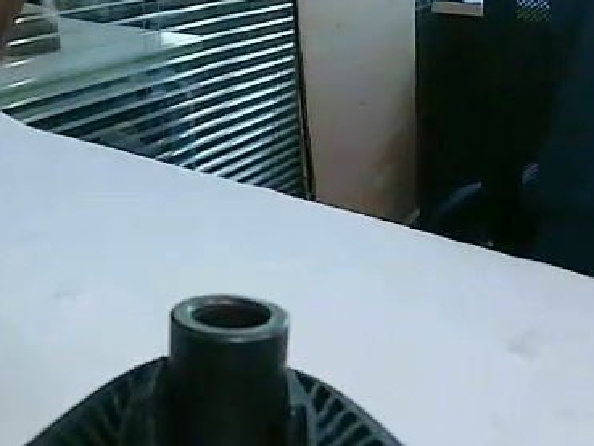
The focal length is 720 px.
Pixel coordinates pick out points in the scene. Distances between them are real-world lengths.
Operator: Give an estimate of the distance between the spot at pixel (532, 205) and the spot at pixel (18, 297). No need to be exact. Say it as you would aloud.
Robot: Forty centimetres
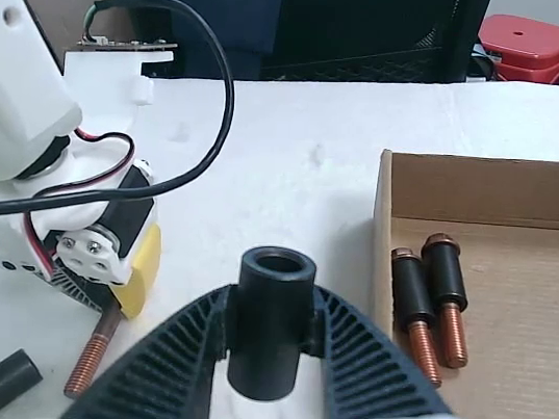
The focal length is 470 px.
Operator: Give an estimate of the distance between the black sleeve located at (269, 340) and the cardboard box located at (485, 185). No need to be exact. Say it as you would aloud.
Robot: Twenty-one centimetres
